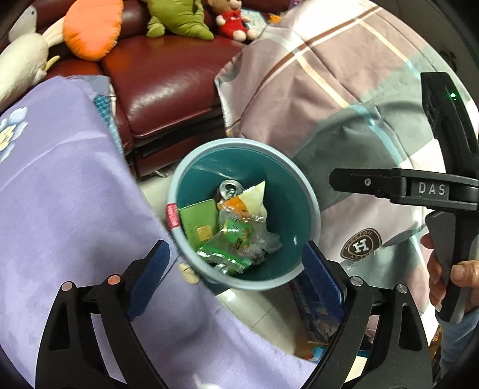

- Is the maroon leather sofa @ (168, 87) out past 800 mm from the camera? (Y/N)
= N.
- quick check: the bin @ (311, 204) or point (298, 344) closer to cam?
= bin @ (311, 204)
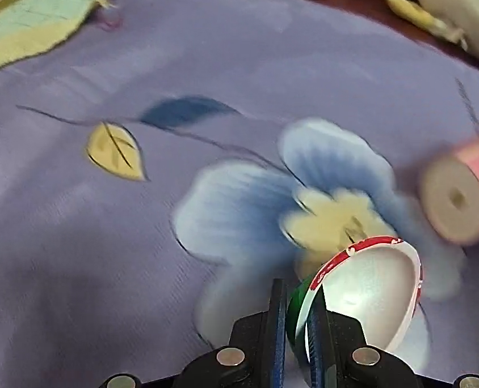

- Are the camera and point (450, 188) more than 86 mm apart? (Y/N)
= Y.
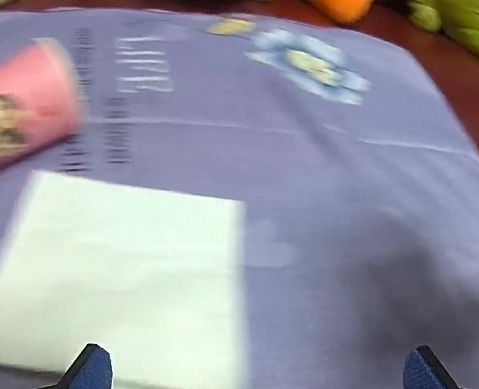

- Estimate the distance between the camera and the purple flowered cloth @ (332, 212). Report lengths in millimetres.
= 277
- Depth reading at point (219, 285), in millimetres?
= 211
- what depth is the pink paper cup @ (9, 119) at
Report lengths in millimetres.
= 210
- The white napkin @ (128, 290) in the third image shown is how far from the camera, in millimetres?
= 192
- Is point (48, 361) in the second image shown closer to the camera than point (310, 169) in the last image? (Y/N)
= Y.
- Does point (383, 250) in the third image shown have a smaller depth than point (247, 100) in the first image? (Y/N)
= Y.
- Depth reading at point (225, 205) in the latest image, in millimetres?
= 259
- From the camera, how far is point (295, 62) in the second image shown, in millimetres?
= 267
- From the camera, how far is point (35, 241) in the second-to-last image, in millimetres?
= 156
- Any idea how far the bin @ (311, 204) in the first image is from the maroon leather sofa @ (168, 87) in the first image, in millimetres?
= 394
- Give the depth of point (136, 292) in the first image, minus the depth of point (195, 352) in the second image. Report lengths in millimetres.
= -71
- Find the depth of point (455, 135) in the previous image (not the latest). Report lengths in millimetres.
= 249
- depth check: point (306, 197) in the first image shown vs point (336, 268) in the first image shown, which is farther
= point (306, 197) in the first image shown
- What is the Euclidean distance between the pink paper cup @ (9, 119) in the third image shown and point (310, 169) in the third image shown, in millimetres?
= 212
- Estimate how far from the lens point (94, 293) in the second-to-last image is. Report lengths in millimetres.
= 147
